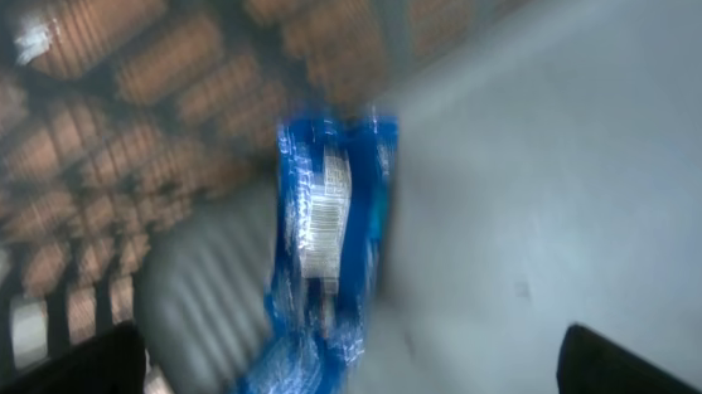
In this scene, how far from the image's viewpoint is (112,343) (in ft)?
0.271

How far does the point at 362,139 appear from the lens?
0.187m

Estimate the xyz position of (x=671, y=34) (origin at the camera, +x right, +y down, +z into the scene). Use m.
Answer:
(0.147, -0.075, 0.189)

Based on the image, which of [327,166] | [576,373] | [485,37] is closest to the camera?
[576,373]

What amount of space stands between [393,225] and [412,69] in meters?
0.079

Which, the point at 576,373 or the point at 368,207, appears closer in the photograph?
the point at 576,373

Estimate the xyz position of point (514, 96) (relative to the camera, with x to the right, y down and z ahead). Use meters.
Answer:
(0.080, -0.050, 0.202)

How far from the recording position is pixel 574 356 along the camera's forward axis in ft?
0.275

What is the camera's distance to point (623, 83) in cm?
19.4

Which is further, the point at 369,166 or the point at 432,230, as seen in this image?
the point at 432,230

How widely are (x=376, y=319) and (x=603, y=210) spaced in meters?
0.125

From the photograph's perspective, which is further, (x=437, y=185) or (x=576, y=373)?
(x=437, y=185)

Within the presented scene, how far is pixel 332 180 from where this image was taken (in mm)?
181

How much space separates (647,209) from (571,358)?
0.484 ft

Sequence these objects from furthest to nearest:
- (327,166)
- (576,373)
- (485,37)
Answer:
(485,37)
(327,166)
(576,373)

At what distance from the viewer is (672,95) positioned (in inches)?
7.49

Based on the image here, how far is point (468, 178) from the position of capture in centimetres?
20.8

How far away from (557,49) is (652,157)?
68mm

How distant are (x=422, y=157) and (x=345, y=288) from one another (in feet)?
0.251

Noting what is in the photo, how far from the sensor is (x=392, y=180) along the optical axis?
212 mm

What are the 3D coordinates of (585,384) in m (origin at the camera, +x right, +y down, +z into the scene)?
(0.045, 0.036, 0.079)

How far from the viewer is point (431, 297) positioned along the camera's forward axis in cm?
21.4

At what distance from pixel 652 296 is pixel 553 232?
0.177 feet
